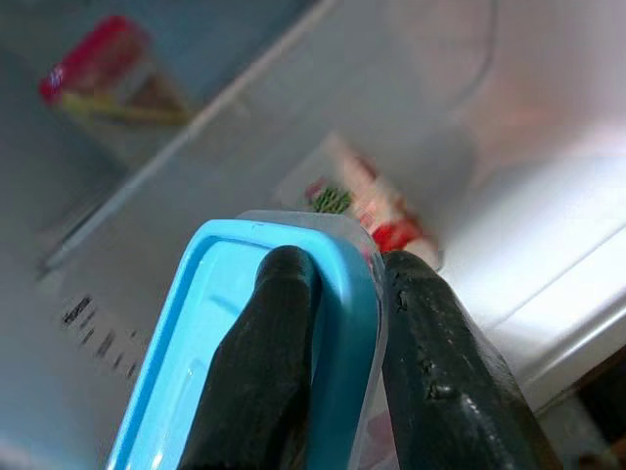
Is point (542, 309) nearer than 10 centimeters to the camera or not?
No
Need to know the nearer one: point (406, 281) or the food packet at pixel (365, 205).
Point (406, 281), it seems.
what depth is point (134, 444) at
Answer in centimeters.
Close to 18.1 centimeters.
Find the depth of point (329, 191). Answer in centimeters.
It's about 27.3 centimeters away.
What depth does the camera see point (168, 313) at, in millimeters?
It's 172 millimeters away.
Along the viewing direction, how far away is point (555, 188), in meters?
Approximately 0.257 meters.
